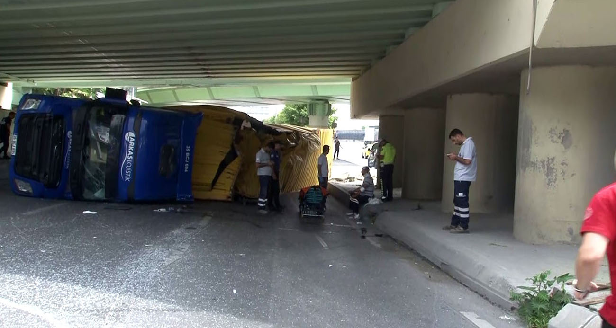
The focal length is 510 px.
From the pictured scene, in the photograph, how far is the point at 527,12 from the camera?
6.32m

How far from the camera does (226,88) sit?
33.7 meters

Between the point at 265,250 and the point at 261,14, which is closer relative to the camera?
the point at 265,250

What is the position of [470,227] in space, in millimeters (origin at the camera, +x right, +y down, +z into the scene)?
(2844, 1113, 9023)

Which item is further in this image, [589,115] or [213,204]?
[213,204]

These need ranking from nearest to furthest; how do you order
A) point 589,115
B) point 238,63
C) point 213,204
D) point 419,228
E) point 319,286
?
point 319,286 < point 589,115 < point 419,228 < point 213,204 < point 238,63

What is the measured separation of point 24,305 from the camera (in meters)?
4.77

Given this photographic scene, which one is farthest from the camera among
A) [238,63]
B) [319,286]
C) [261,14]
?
[238,63]

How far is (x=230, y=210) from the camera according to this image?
38.8 ft

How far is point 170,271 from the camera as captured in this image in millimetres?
6156

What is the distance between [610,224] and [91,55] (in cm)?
1705

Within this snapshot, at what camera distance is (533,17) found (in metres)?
6.12

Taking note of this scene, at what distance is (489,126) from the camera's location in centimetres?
1061

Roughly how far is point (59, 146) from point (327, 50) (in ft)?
23.1

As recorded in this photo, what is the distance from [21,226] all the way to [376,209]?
24.1 feet

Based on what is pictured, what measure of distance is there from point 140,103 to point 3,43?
6777 mm

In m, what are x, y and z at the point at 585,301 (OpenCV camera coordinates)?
(2.20, 1.09, 4.07)

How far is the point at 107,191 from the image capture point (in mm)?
11297

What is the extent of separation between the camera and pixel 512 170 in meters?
10.9

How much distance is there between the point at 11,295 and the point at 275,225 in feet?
18.7

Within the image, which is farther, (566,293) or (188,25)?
(188,25)

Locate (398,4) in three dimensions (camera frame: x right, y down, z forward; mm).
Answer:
(1693, -3004, 9656)

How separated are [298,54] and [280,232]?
6565 millimetres
